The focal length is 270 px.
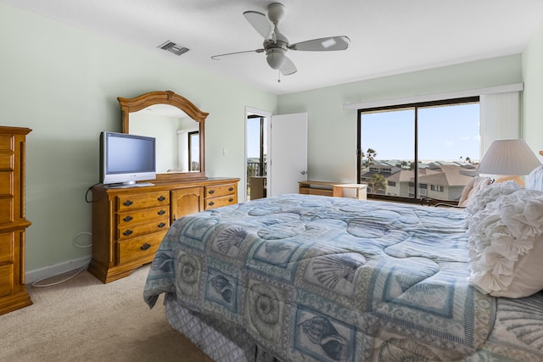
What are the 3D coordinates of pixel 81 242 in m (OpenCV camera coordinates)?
(-2.01, 0.65, 2.88)

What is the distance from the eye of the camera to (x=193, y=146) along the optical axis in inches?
153

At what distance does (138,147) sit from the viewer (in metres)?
3.04

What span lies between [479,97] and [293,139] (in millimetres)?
2907

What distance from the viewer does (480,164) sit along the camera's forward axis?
8.57 ft

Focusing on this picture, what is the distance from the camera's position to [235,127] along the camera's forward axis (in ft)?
15.3

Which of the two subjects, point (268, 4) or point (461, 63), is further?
point (461, 63)

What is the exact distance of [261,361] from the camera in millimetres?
1282

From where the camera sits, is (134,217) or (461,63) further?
(461,63)

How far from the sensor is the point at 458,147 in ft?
13.3

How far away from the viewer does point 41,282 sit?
254 cm

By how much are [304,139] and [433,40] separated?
2.55m

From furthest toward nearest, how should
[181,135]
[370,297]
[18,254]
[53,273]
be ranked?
[181,135], [53,273], [18,254], [370,297]

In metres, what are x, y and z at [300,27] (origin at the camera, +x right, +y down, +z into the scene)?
(0.30, -1.56, 2.77)

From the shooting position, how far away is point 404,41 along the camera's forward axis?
3.14 m

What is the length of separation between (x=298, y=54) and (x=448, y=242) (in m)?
2.99

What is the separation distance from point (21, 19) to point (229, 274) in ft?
9.84

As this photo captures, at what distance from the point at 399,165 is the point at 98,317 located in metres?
4.43

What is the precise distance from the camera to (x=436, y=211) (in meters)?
1.97

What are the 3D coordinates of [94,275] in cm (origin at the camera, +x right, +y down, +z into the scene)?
(-176, 94, 272)

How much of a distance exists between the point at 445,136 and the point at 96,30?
4707 mm

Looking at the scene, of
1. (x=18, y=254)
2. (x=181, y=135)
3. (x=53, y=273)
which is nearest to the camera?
(x=18, y=254)

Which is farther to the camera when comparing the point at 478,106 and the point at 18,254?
the point at 478,106
